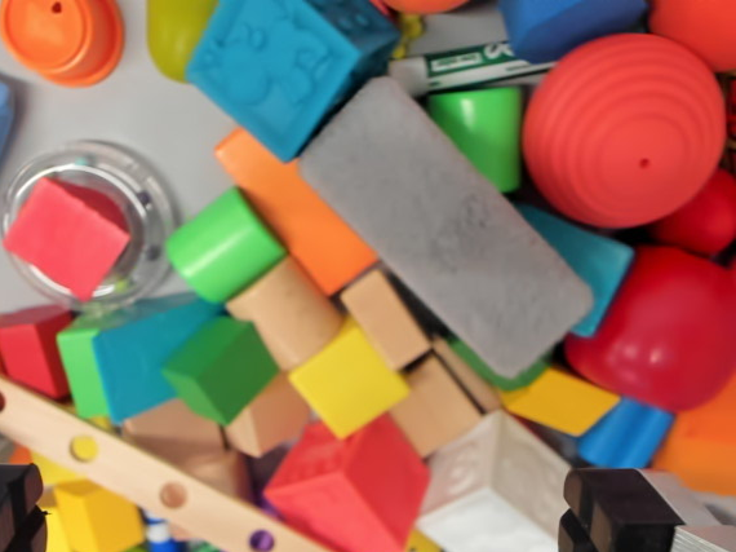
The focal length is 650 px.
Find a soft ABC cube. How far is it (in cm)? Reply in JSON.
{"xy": [350, 491], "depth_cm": 30.8}
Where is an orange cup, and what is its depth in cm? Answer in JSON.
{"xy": [66, 39], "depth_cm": 28.4}
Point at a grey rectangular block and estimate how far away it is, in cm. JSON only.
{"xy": [381, 162], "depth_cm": 25.7}
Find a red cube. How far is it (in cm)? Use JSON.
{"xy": [26, 332], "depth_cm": 31.7}
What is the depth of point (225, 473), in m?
0.35
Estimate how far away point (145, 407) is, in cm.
31.5
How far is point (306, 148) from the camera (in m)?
0.26
